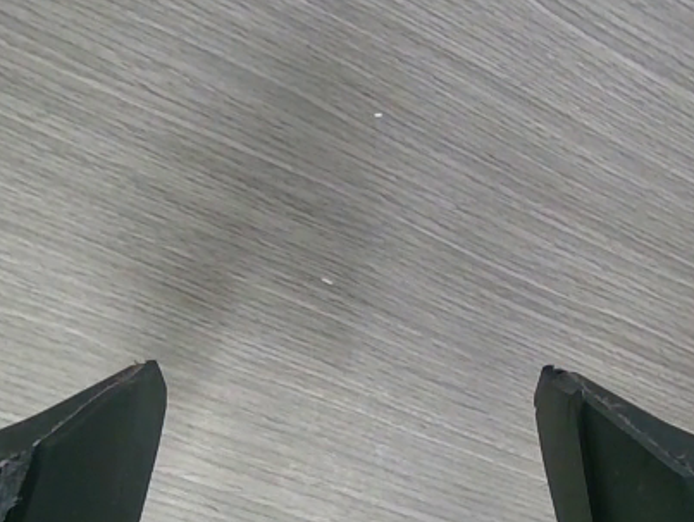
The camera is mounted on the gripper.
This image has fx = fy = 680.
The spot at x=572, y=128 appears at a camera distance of 267 mm.
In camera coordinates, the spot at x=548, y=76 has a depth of 265 mm.
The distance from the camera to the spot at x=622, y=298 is 275 mm.
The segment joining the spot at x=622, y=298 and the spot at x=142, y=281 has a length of 190 mm.
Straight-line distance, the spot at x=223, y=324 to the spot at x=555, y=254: 133 mm.
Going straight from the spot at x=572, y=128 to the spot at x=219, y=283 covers 150 mm.
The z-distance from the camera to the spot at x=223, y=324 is 246 mm.
